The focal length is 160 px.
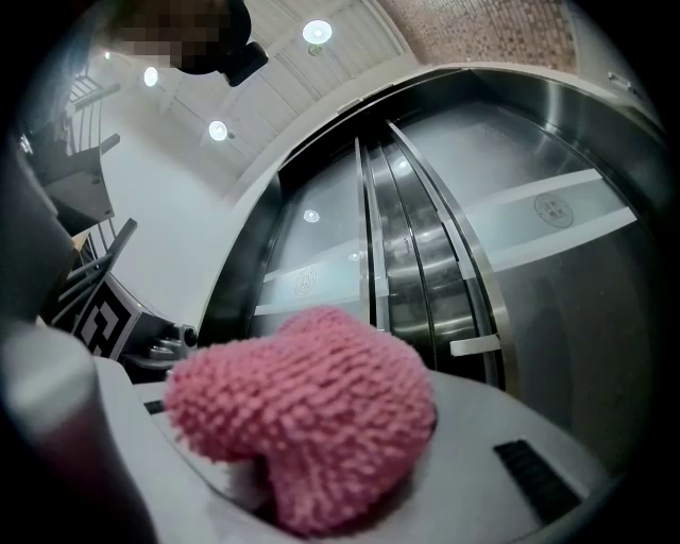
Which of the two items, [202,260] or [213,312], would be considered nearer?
[213,312]

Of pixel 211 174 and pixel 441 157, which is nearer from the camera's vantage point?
pixel 441 157

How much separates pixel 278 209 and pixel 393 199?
3.398 ft

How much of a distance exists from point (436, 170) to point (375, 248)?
43.0cm

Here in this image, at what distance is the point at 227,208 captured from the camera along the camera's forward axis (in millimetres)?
3679

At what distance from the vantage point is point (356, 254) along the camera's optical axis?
558mm

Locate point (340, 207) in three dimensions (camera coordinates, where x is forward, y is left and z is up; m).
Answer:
(0.768, -0.003, 0.322)

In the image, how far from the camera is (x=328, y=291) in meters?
0.556

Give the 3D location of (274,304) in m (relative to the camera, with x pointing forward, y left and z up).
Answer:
(0.721, 0.310, -0.155)

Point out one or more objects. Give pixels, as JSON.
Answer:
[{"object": "cloth", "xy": [307, 414]}]

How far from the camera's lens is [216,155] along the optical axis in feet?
11.342

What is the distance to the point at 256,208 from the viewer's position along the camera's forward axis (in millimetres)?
1065

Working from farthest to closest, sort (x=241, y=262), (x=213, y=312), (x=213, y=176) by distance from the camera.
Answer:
(x=213, y=176)
(x=241, y=262)
(x=213, y=312)

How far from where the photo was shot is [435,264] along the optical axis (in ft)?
1.214

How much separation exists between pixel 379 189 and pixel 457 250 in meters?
0.432

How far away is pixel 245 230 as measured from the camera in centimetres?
96.1

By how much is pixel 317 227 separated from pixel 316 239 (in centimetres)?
8.5

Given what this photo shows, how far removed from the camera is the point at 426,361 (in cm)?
28.2
